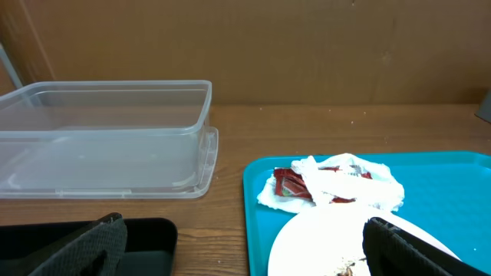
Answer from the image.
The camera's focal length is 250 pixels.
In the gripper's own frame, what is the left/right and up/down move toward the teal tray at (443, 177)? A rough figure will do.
Right: 30 centimeters; down: 14 centimeters.
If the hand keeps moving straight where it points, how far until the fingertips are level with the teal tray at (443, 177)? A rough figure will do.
24 centimeters.
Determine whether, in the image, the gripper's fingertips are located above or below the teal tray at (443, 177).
Below.
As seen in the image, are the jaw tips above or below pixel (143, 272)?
Above.
